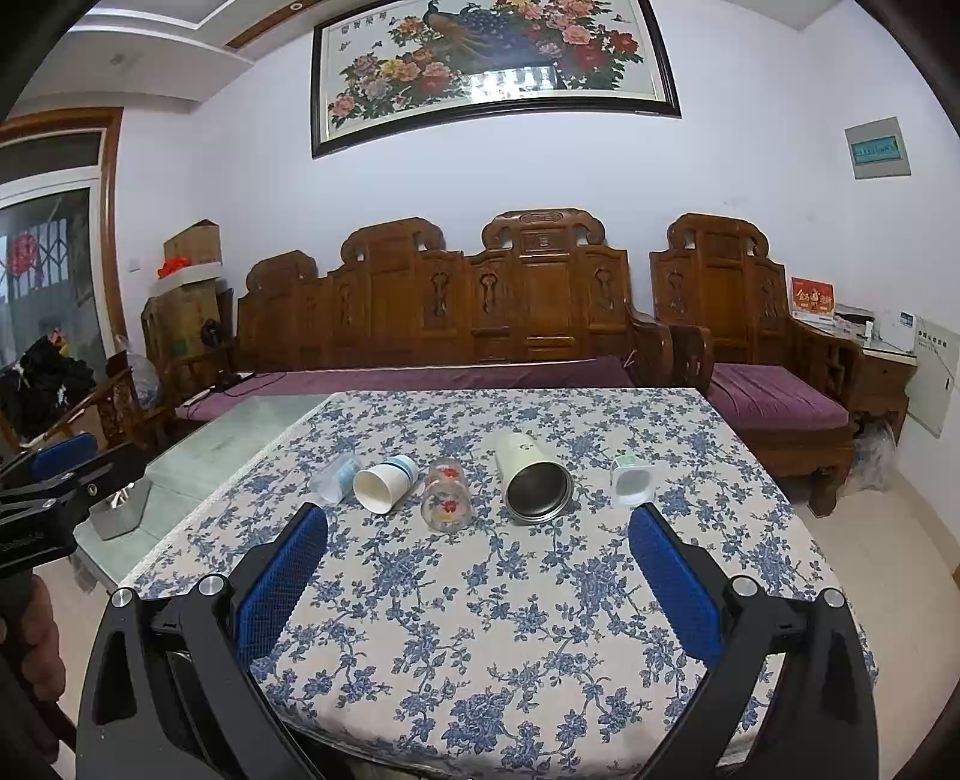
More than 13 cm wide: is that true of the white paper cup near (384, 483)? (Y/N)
N.

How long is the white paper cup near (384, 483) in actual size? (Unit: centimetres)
10.0 cm.

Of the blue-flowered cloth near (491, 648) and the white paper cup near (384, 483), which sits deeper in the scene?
The white paper cup.

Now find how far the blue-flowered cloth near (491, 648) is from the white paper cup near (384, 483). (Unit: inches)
10.5 in.

